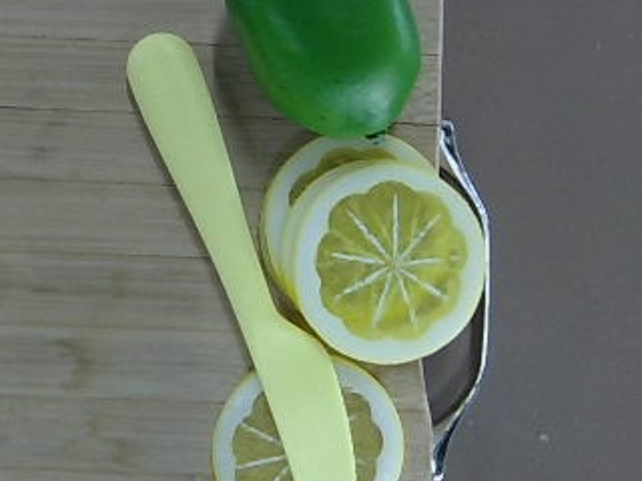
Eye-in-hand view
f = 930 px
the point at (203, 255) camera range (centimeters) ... 28.9
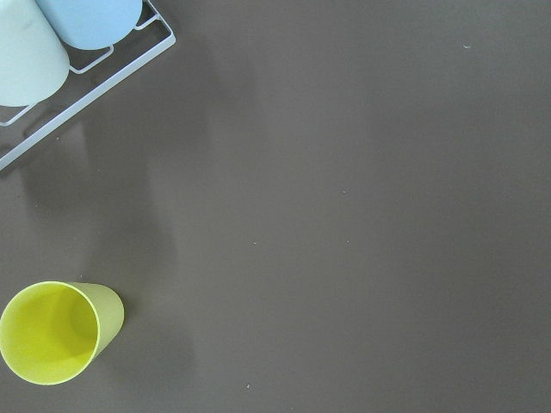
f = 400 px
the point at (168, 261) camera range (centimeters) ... 38.1
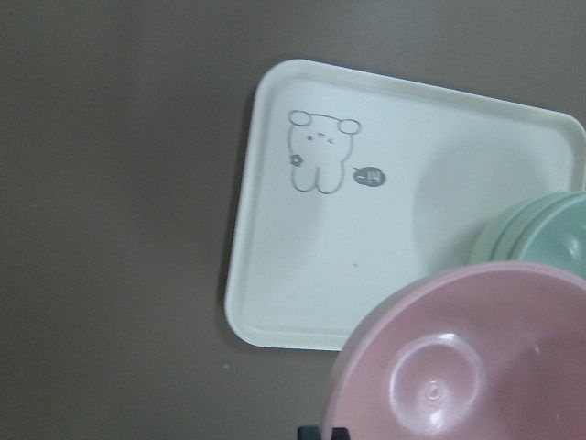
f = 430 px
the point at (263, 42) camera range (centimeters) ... 32.7
